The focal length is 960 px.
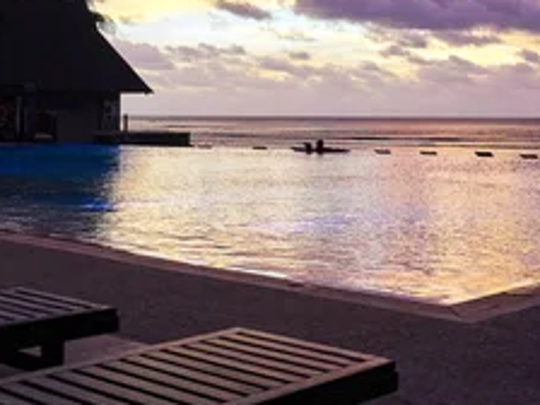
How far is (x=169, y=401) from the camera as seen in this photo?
3.08 metres

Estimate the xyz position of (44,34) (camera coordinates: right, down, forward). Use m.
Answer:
(-8.94, -6.63, 37.41)

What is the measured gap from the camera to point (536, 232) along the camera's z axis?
1354cm

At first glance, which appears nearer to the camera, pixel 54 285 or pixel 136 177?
pixel 54 285

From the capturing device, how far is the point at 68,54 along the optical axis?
37519mm

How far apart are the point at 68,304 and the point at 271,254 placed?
21.1ft

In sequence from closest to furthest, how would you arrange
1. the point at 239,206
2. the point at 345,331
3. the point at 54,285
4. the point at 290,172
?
the point at 345,331
the point at 54,285
the point at 239,206
the point at 290,172

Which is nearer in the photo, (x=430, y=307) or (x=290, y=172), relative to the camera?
(x=430, y=307)

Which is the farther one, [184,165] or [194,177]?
[184,165]

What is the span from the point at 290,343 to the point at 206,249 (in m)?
7.04

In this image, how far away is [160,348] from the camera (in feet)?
12.1

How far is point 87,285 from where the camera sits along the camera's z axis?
22.9 ft

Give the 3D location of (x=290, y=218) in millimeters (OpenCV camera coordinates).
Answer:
(301, 218, 14598)

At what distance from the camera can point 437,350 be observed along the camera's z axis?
5.35 meters

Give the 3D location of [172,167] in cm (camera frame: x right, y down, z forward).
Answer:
(-263, -96, 2583)

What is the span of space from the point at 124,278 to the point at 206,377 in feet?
13.3

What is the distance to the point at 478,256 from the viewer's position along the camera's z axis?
11028 millimetres

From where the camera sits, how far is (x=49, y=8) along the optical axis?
38343 mm

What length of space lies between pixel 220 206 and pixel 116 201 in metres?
1.84

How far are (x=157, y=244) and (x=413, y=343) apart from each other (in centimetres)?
601

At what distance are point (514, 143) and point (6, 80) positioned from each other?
143ft

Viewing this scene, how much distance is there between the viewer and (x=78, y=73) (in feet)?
122

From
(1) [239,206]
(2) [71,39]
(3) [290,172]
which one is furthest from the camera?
(2) [71,39]
